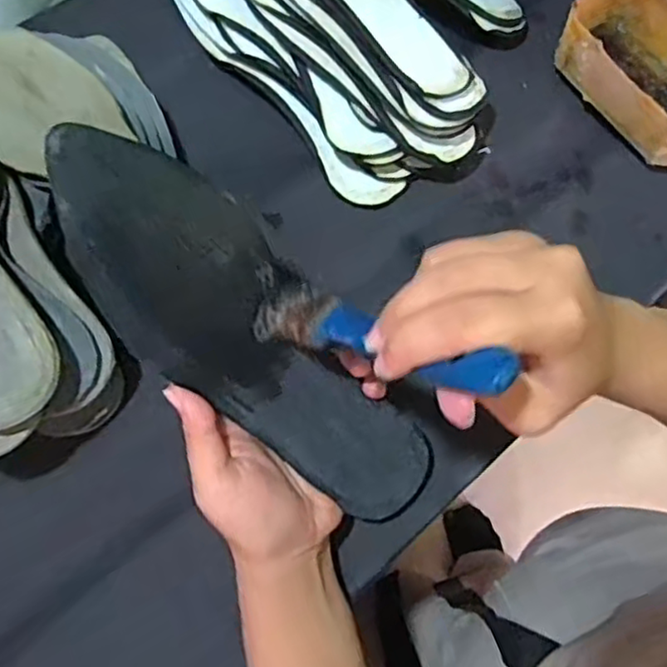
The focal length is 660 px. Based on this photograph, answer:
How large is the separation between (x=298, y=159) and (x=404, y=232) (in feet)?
0.304

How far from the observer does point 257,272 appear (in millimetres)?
341

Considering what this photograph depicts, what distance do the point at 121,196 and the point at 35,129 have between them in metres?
0.180

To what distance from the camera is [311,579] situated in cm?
37.1

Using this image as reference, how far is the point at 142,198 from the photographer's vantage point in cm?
31.9

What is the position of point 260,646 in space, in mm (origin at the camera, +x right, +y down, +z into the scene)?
(-30, 145, 361)

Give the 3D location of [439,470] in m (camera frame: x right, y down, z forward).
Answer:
(0.069, 0.080, 0.423)

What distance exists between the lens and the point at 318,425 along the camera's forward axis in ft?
1.225

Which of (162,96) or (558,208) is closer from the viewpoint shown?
(558,208)

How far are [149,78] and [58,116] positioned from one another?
0.264 ft

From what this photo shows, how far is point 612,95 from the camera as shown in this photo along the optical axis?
414mm

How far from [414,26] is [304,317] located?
24.8 cm

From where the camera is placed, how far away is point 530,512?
1223 millimetres

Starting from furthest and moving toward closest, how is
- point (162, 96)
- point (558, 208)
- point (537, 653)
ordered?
point (162, 96), point (558, 208), point (537, 653)

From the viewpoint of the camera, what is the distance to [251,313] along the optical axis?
0.344 m

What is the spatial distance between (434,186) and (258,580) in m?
0.263

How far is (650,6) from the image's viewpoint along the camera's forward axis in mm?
414

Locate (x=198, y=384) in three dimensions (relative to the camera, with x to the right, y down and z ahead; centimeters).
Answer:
(-6.3, 2.1, 34.5)

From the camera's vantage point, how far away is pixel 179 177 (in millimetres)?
323

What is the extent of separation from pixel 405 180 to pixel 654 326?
8.58 inches

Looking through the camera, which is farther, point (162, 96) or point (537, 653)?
point (162, 96)

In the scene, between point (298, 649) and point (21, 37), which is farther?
point (21, 37)

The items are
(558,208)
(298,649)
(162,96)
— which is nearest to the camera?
(298,649)
